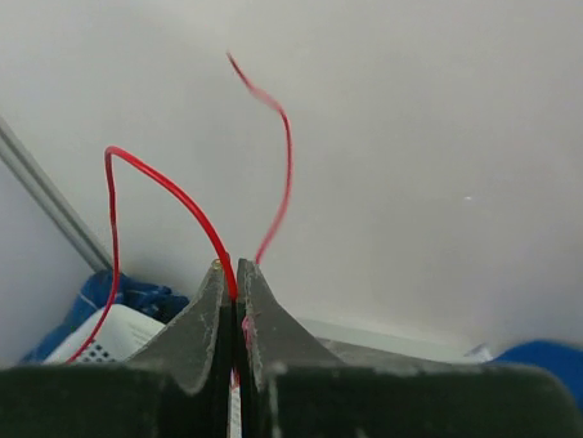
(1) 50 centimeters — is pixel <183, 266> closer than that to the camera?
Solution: No
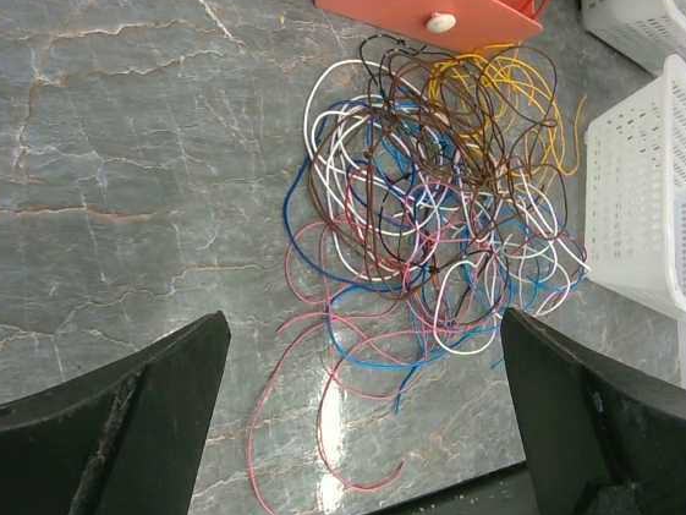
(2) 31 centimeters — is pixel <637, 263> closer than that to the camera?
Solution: No
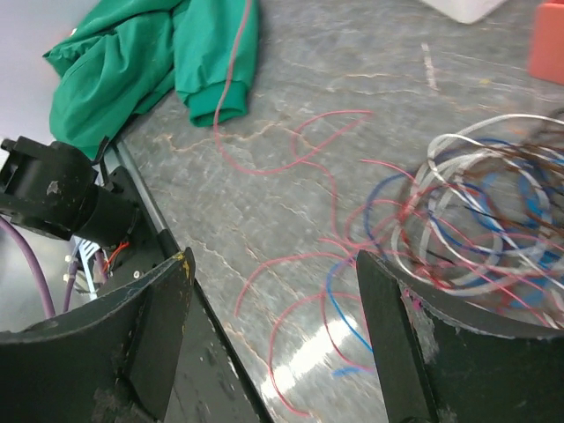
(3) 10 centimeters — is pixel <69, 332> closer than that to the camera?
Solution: Yes
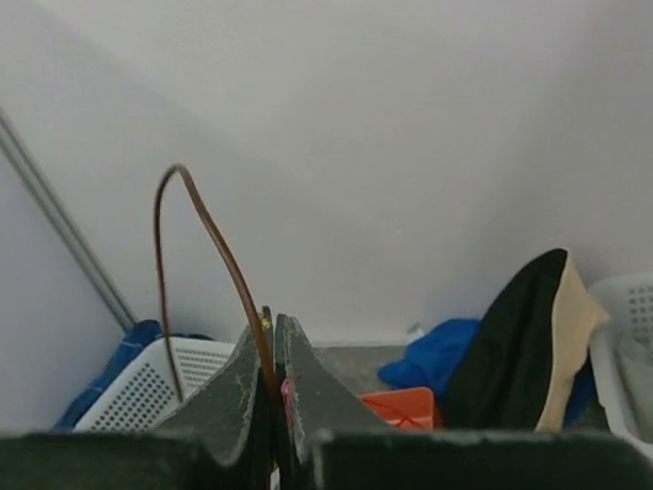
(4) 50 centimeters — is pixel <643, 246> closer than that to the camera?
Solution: No
